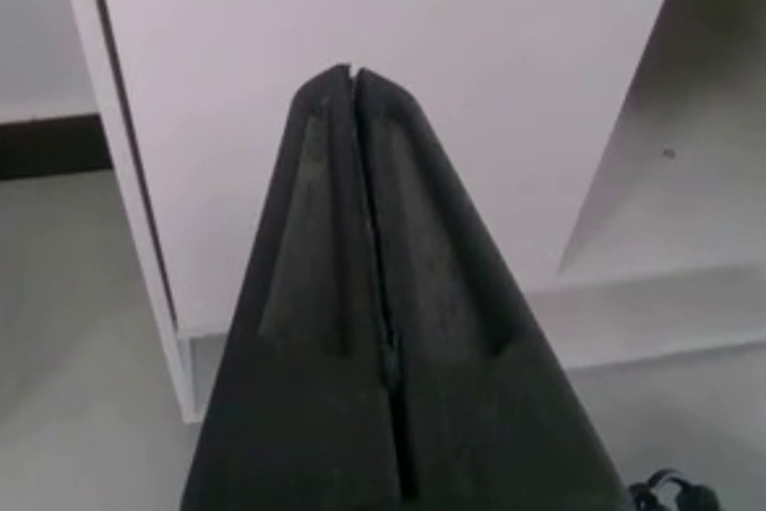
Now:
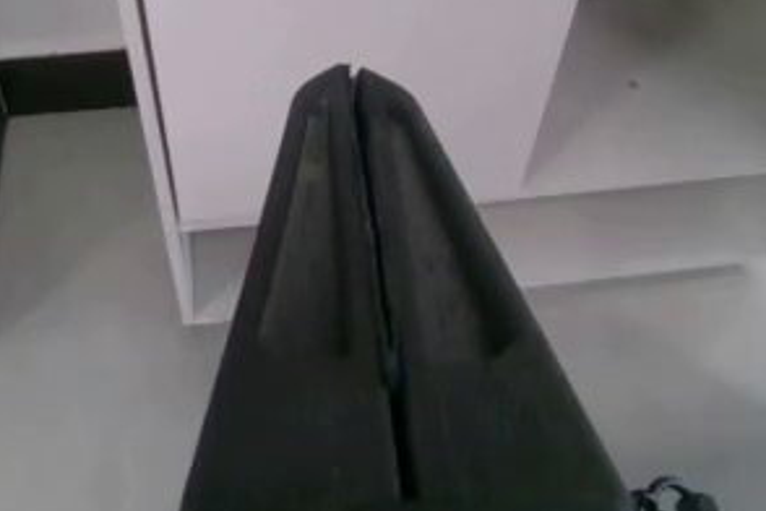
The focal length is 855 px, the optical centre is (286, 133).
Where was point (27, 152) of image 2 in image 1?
[11, 222]
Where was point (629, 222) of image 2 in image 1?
[665, 296]
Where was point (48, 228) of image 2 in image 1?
[35, 311]
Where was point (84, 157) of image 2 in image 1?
[73, 227]
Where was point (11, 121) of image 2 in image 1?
out of view
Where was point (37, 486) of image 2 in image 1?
out of view
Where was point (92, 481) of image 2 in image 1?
out of view
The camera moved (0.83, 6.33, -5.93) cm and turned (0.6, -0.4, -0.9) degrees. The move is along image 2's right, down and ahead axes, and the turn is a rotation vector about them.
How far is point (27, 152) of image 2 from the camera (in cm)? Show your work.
Match in image 1: (11, 222)
Lens distortion: small
Without the rotation = (11, 222) rotated by (-0.6, 0.4, 0.9) degrees = (16, 227)
Disparity in y = 227 - 152 = 75 px
Pixels from centre = 227 - 133 = 94 px
Depth = (focal length × move down - pixels from centre × move ahead) / disparity = (855 × 6.33 - 94 × (-5.93)) / 75 = (5412.15 - (-557.42)) / 75 = 5969.57 / 75 = 79.6 cm
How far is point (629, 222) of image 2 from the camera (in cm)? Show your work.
Match in image 1: (665, 296)
Lens distortion: small
Without the rotation = (665, 296) rotated by (-0.6, 0.4, 0.9) degrees = (670, 312)
Disparity in y = 312 - 222 = 90 px
Pixels from centre = 312 - 133 = 179 px
Depth = (focal length × move down - pixels from centre × move ahead) / disparity = (855 × 6.33 - 179 × (-5.93)) / 90 = (5412.15 - (-1061.47)) / 90 = 6473.62 / 90 = 71.9 cm
